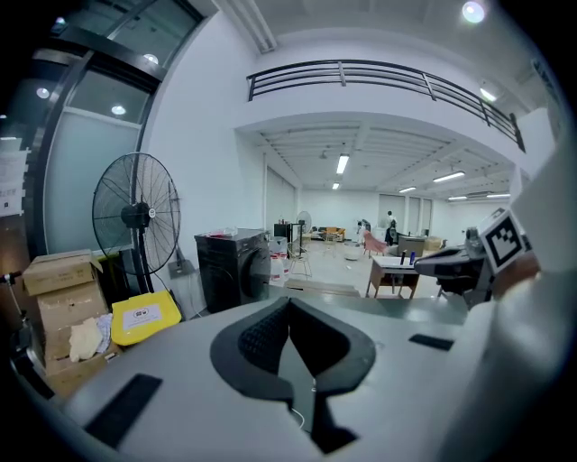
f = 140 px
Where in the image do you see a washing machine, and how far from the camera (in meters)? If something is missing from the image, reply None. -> (233, 267), 1.03 m
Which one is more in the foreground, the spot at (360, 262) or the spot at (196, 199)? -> spot at (196, 199)
